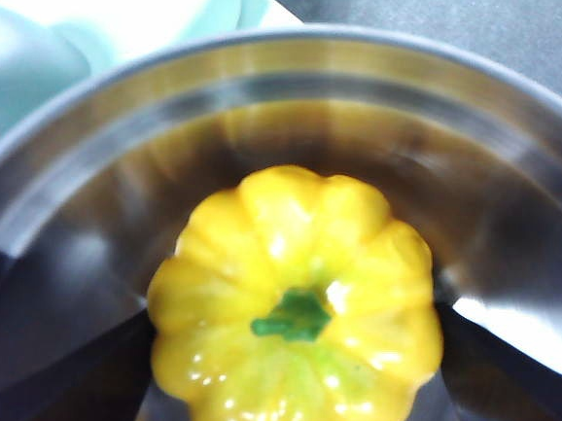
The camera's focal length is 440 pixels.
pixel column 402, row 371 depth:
4 in
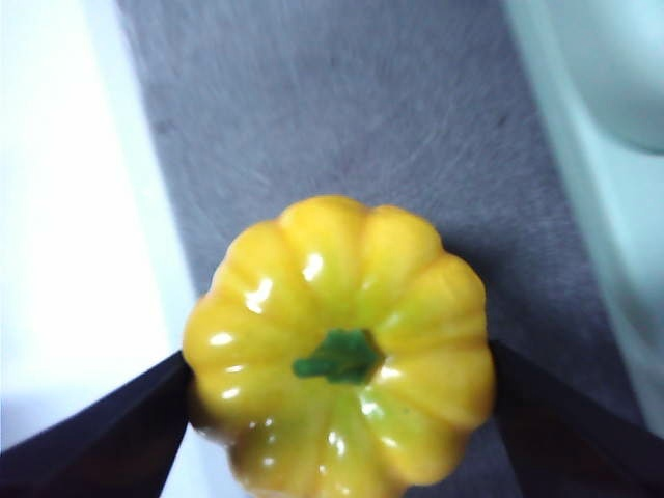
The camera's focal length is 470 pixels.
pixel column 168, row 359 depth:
4 in
